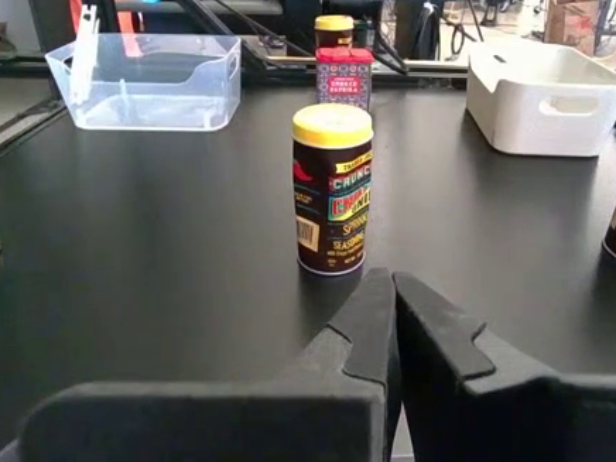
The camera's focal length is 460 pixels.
Is the yellow-lidded jar at 331,125 nearer the camera than the red blocky paprika tin, or is it the reverse?
the yellow-lidded jar
how long is the thing, the yellow-lidded jar at 331,125
Report lengths in metres. A rough figure will do.
0.12m
Judging by the image, how wide do you think the yellow-lidded jar at 331,125 is, in metres? A rough figure will do.
0.05m
